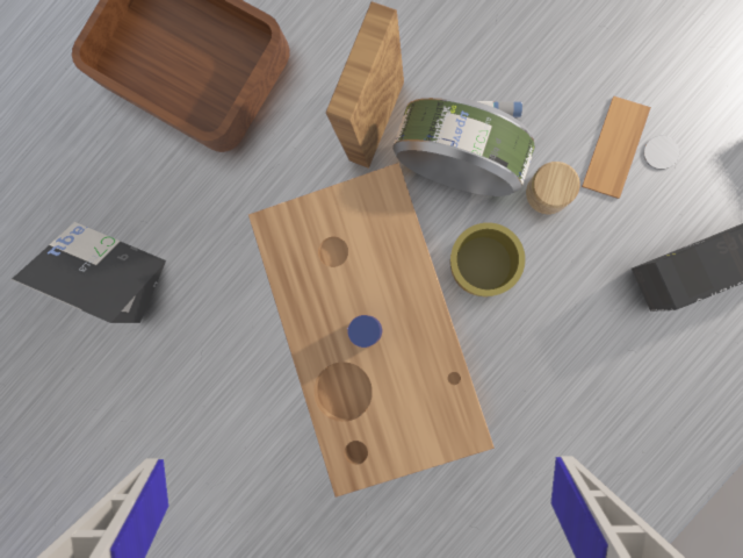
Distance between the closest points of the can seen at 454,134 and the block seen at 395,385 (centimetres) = 0.6 cm
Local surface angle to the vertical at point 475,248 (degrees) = 90°
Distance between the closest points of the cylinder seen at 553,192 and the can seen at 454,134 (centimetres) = 0.9 cm
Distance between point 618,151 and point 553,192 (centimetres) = 6.3 cm
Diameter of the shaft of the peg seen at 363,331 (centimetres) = 1.9 cm
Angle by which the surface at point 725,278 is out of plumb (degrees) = 90°
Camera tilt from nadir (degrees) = 7°
